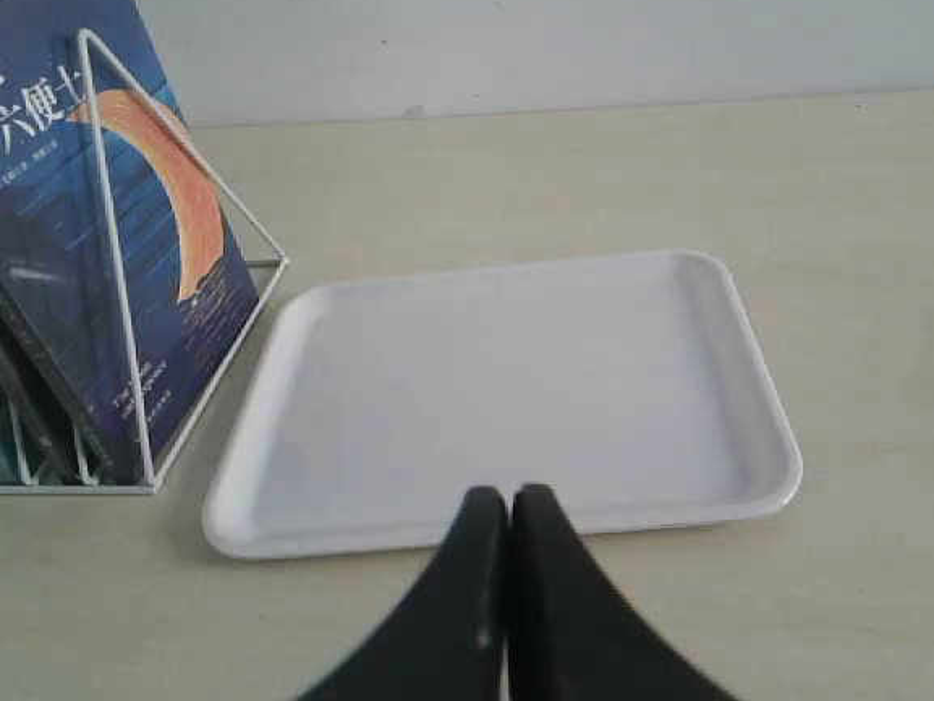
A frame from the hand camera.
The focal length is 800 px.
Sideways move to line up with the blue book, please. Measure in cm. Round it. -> left 19
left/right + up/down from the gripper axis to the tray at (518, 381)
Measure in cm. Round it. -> right 1 / down 9
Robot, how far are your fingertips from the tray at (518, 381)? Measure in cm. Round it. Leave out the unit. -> 29
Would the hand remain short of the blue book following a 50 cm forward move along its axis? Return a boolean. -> False
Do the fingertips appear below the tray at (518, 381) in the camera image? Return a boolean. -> True
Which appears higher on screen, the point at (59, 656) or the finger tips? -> The finger tips
